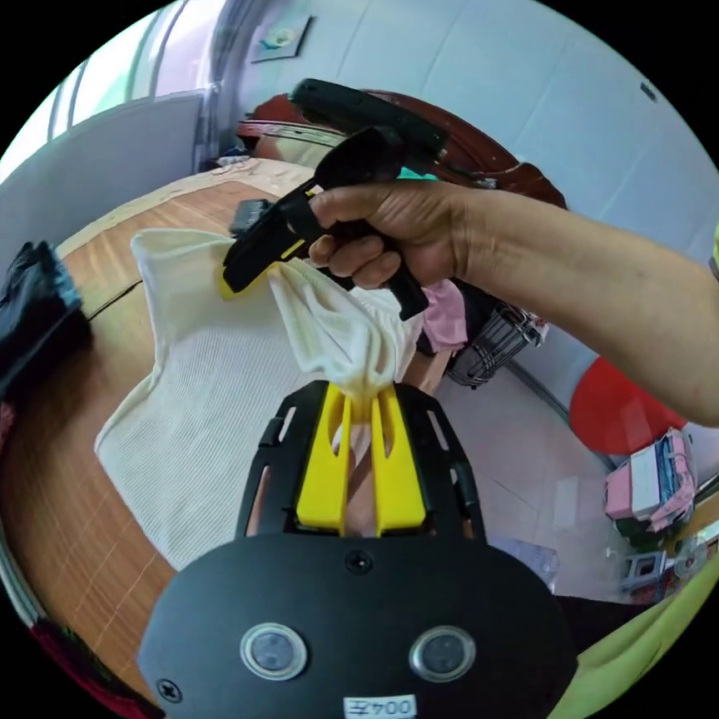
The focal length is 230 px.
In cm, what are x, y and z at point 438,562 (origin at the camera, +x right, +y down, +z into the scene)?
(1.9, 4.8, 4.1)

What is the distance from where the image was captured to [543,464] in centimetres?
128.8

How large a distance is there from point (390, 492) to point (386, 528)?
0.039 feet

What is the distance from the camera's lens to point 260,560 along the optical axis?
0.132 feet

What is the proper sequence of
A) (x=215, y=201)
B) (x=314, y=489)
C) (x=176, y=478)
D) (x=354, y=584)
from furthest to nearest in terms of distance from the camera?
(x=215, y=201)
(x=176, y=478)
(x=314, y=489)
(x=354, y=584)

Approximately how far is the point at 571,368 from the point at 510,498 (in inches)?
41.56

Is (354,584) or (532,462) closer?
(354,584)

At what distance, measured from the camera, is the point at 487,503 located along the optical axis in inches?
41.06

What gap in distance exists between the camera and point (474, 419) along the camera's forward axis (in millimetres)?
1330

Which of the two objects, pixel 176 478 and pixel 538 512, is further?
pixel 538 512

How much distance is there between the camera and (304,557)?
0.138ft

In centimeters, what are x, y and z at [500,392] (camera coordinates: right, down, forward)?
(103.6, 22.3, 153.2)

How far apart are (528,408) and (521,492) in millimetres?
689

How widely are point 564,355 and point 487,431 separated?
2.731ft

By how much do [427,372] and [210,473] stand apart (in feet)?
1.54

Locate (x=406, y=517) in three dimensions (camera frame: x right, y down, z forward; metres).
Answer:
(0.014, 0.046, 0.059)

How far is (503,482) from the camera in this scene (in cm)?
114.4

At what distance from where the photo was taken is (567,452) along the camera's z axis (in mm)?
1420

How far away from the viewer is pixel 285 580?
0.120 feet

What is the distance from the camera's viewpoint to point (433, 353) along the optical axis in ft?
1.81

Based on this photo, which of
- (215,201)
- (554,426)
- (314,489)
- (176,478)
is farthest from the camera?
(554,426)

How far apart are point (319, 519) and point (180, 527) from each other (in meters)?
0.32

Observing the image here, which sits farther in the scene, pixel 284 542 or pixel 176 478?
pixel 176 478
